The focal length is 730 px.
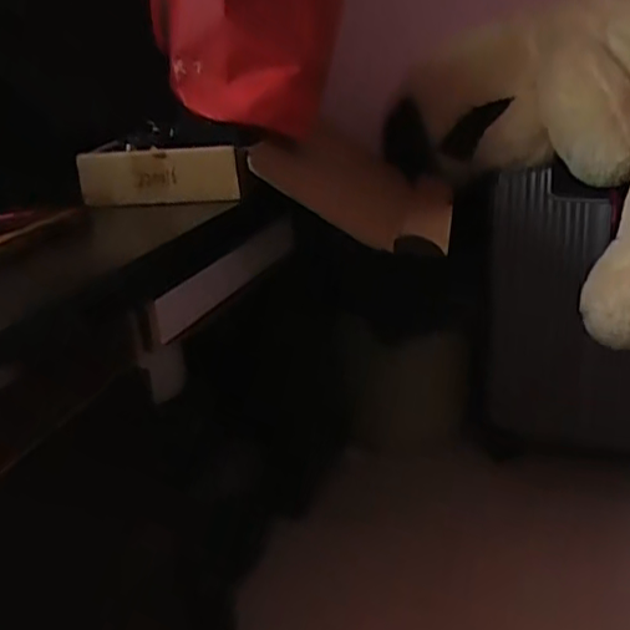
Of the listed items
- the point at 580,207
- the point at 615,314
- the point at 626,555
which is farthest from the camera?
the point at 626,555

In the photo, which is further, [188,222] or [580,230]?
[580,230]

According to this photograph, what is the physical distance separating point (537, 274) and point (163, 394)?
77.2cm

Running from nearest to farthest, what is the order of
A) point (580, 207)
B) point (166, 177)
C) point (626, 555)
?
point (166, 177)
point (580, 207)
point (626, 555)

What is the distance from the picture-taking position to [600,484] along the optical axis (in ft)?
5.20

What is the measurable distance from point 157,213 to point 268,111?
262 millimetres

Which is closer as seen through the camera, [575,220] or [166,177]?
[166,177]

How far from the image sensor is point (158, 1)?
1207 millimetres

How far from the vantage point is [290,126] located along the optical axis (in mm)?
1220

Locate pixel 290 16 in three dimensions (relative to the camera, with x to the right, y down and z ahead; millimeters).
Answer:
(-42, -510, 1229)

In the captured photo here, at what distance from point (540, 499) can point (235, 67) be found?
110.0 centimetres

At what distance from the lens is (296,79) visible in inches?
45.70

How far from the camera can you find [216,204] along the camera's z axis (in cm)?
109.7

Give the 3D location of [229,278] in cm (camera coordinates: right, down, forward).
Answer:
(-11.7, -5.1, 99.3)

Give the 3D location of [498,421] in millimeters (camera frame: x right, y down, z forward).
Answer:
(403, 233, 1601)

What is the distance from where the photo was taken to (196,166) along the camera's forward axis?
42.22 inches

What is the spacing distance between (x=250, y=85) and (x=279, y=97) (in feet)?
0.17

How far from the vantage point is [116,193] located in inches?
43.97

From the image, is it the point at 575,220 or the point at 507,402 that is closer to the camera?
the point at 575,220

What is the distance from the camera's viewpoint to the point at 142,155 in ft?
3.55

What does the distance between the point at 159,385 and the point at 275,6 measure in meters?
0.69

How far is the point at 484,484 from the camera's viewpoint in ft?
5.29

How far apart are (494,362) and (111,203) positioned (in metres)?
0.88
